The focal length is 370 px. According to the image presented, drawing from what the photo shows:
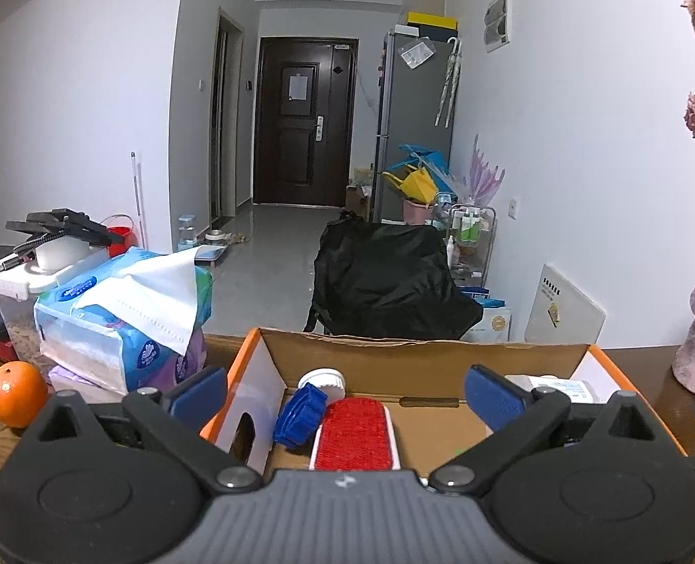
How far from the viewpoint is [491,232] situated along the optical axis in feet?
5.975

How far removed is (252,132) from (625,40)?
4133 millimetres

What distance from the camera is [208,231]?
3043 mm

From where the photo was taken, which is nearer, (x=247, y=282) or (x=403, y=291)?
(x=403, y=291)

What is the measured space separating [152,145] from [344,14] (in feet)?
9.730

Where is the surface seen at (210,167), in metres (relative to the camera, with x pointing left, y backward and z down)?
(1.265, -3.179, -1.052)

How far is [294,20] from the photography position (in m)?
3.636

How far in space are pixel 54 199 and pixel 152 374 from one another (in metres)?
3.022

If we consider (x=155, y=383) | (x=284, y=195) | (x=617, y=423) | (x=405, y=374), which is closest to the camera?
(x=617, y=423)

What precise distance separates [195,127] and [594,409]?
311.3cm

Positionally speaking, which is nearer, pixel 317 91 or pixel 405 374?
pixel 405 374

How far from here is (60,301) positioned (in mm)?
211

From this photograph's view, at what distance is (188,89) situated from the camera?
234.8 cm

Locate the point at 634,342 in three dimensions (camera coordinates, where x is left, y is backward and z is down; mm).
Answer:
(-770, -777, 167)

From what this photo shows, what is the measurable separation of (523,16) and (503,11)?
249 millimetres

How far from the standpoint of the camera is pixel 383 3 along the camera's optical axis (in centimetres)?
340.4

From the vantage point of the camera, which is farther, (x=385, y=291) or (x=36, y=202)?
(x=36, y=202)

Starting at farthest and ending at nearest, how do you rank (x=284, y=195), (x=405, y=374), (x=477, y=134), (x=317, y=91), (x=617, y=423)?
(x=284, y=195)
(x=317, y=91)
(x=477, y=134)
(x=405, y=374)
(x=617, y=423)

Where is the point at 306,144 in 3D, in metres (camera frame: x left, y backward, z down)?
(0.498, -4.293, -1.657)

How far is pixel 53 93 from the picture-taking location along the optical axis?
6.257 feet

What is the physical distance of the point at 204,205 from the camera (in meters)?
3.074

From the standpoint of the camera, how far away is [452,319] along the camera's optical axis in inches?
47.99

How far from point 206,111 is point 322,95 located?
1.746 metres
